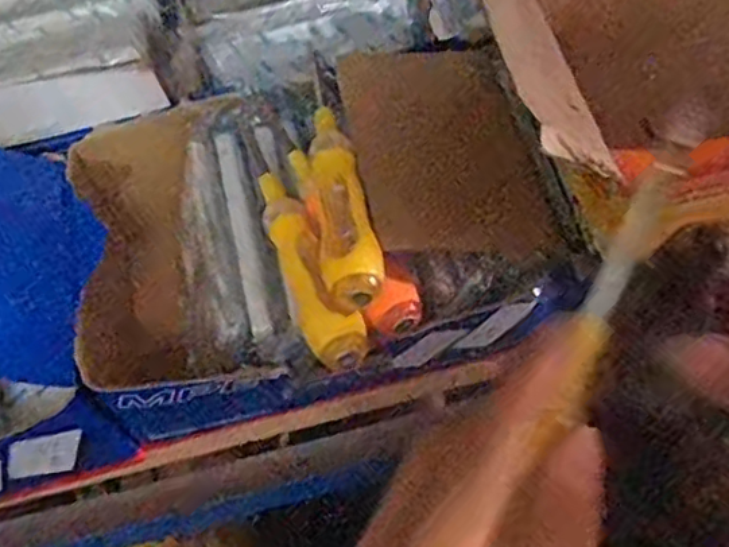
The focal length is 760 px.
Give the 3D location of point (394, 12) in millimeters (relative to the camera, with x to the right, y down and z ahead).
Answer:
(17, -151, 439)

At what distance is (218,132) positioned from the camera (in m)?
0.399

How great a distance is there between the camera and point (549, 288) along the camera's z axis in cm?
32.5

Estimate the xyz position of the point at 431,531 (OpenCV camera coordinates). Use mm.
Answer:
(19, 74, 217)

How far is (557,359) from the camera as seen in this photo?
0.220 metres

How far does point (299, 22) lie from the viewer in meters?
0.440

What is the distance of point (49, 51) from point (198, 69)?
0.126m

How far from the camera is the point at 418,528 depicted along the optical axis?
0.715 ft

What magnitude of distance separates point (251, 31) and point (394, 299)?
0.208m

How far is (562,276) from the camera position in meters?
0.324

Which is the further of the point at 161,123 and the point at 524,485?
the point at 161,123

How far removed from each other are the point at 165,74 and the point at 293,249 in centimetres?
14.4

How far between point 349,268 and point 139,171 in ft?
0.580

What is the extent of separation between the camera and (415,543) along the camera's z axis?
0.217 m

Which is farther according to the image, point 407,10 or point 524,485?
point 407,10

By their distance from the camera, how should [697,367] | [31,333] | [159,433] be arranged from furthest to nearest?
[159,433] → [31,333] → [697,367]

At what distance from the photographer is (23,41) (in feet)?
1.545

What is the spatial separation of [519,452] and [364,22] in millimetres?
300

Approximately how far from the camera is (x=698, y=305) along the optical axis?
206 mm

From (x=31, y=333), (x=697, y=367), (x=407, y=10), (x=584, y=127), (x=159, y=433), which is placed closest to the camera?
(x=697, y=367)

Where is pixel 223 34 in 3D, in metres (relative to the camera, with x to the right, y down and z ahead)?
(-0.081, -0.136, 0.432)

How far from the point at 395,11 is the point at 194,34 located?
11.6 cm
